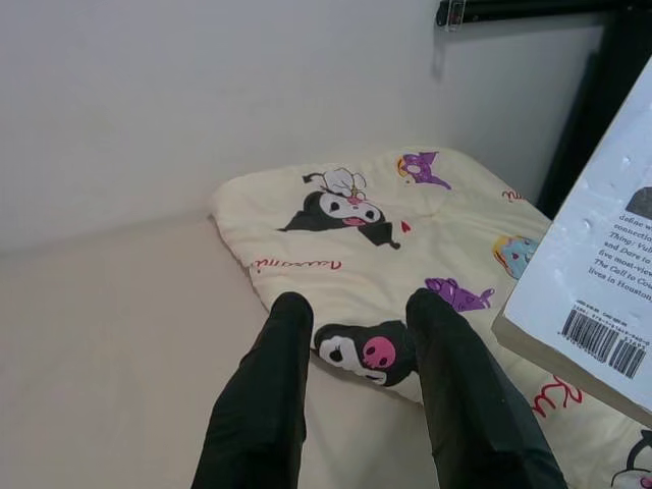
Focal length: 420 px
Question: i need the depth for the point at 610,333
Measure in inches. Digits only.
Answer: 6.0

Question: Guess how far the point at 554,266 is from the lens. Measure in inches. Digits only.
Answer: 6.6

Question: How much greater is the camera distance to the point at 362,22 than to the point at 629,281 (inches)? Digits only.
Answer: 25.9

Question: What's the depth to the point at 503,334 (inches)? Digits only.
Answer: 6.9

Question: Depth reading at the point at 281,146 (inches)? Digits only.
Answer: 34.1

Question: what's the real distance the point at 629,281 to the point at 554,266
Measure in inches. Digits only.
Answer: 1.0

